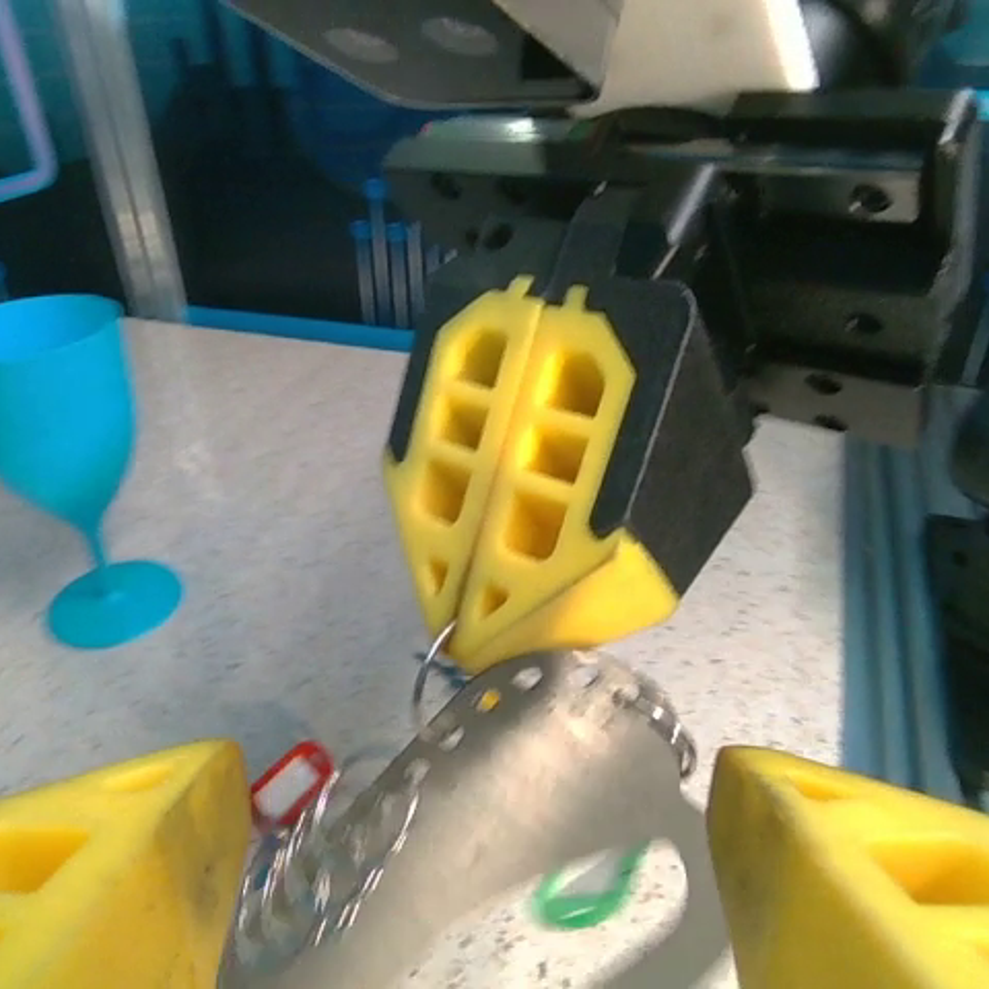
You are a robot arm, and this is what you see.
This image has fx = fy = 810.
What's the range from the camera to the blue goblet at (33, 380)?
Roughly 34.0 centimetres
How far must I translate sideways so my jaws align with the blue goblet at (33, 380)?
19.0 centimetres left
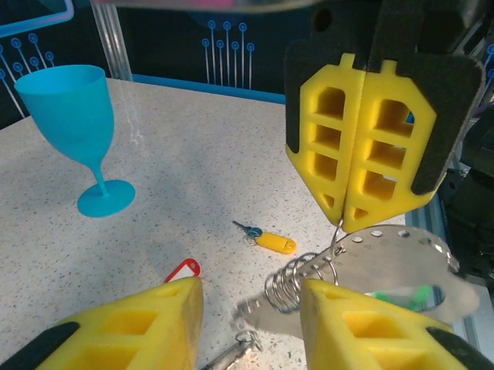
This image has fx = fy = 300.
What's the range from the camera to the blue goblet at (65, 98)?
Roughly 28.2 centimetres
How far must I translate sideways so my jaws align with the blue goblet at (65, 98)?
17.7 centimetres left
